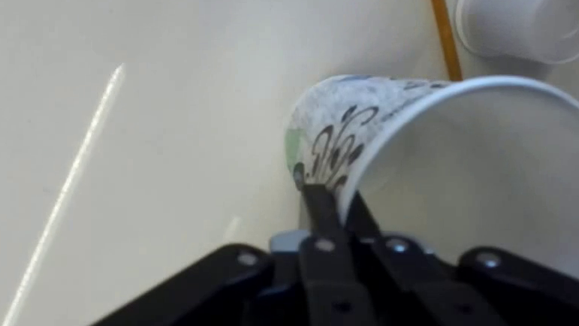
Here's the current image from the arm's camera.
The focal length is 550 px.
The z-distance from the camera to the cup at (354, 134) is 17.7 cm.
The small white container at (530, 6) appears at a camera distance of 23.6 cm.
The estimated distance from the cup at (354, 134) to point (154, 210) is 14.0 cm.
